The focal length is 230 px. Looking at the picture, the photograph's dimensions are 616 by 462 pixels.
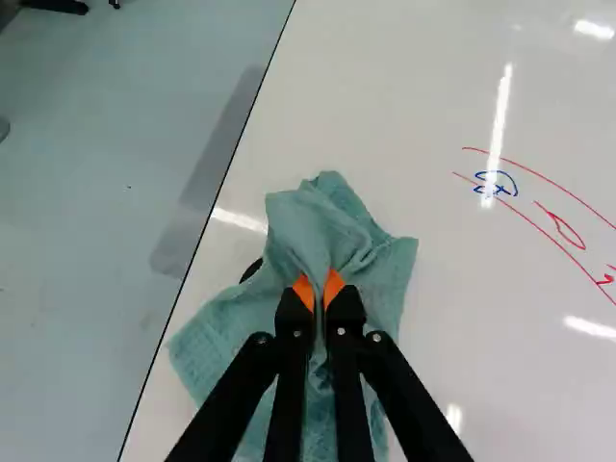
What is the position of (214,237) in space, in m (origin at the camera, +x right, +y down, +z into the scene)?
(-0.100, -0.003, 0.221)

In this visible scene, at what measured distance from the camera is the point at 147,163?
3.655 feet

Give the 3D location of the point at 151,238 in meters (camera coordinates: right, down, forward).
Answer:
(-0.749, -0.011, 1.024)

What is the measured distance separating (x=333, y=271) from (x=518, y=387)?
0.186 m

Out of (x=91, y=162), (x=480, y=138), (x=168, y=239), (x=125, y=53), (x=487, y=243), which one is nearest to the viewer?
(x=487, y=243)

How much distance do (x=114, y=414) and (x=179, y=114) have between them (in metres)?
1.376

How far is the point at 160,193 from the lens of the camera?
1.074 metres

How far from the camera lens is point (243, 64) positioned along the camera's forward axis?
123.8 cm

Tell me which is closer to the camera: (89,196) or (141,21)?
(89,196)

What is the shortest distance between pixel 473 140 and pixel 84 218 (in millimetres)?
1502

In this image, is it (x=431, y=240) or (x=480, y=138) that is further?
(x=480, y=138)

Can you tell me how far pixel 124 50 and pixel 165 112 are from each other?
568 mm

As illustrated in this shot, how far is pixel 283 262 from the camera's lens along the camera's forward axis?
0.194m

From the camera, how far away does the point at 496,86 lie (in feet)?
0.862

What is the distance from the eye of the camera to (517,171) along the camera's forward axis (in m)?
0.238

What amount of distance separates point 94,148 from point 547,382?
68.63 inches

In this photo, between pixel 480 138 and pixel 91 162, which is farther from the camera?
pixel 91 162

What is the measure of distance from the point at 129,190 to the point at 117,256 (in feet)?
1.056

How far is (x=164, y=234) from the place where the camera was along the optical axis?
40.44 inches

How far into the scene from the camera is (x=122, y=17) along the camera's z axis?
1.357m

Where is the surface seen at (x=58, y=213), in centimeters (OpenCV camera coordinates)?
(-124.8, -13.2, 106.1)

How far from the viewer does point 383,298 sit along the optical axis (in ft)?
0.631

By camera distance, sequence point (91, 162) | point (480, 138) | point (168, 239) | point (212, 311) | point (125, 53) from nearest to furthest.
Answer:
1. point (212, 311)
2. point (480, 138)
3. point (168, 239)
4. point (91, 162)
5. point (125, 53)
